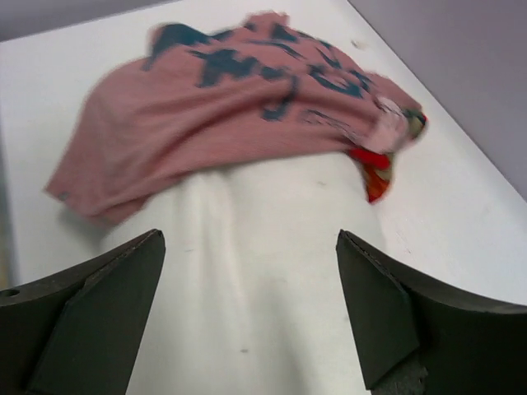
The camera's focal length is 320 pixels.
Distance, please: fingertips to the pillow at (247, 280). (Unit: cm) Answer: 10.5 centimetres
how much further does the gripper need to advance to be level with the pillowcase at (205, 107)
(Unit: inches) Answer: 7.0 inches
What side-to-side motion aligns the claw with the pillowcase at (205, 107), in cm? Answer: left 5.0 centimetres
